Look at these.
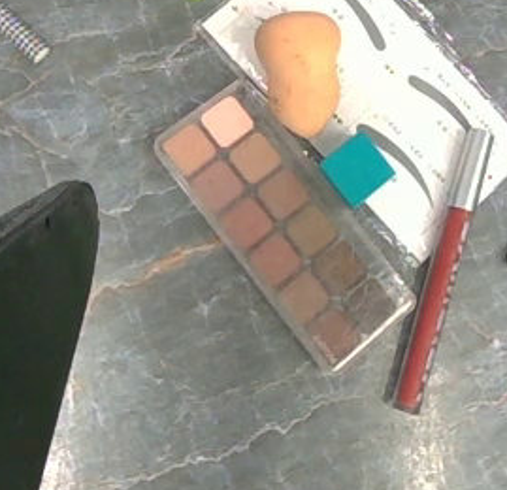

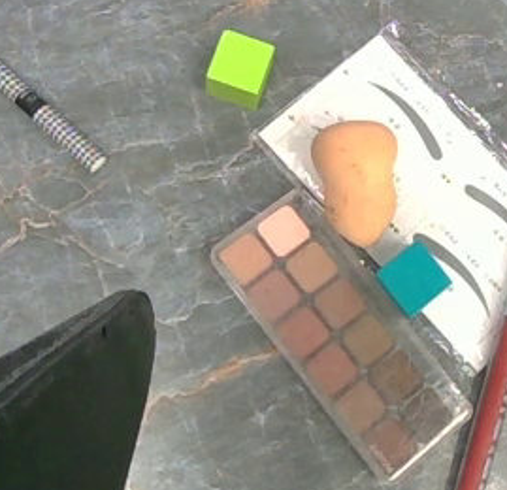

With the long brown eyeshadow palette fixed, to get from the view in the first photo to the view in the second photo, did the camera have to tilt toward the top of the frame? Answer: yes
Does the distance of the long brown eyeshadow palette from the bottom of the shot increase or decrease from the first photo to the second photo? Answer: decrease
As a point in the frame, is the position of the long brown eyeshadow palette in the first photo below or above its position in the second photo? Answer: above
